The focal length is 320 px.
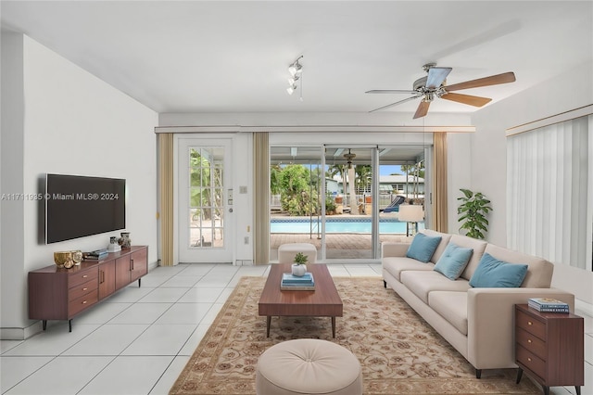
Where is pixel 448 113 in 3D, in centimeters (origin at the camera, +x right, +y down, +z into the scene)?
(275, -152, 574)

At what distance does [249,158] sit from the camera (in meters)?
5.71

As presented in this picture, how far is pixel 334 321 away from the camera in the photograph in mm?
2818

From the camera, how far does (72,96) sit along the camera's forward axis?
350 cm

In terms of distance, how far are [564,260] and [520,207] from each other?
980mm

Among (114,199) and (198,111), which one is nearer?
(114,199)

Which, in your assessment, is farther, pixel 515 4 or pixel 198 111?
pixel 198 111

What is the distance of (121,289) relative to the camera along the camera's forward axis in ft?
13.2

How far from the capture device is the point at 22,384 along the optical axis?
86.0 inches

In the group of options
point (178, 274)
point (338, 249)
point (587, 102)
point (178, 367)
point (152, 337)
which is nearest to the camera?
point (178, 367)

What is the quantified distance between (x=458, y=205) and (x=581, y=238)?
2.23 metres

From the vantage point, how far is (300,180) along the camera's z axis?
253 inches

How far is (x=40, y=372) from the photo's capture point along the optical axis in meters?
2.33

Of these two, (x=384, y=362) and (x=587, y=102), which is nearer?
(x=384, y=362)

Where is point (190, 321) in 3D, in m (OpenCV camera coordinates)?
(-1.09, 1.27, 3.25)

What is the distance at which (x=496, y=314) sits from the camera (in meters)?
2.20

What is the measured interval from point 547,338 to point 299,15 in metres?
2.85

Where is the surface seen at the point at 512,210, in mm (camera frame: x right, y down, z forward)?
(3217, 200, 4723)

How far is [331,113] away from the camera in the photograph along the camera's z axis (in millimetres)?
5676

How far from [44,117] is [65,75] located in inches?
23.9

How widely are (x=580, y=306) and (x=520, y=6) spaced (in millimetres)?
3272

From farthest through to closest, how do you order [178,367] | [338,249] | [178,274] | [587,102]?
1. [338,249]
2. [178,274]
3. [587,102]
4. [178,367]

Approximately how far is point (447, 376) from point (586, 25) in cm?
316
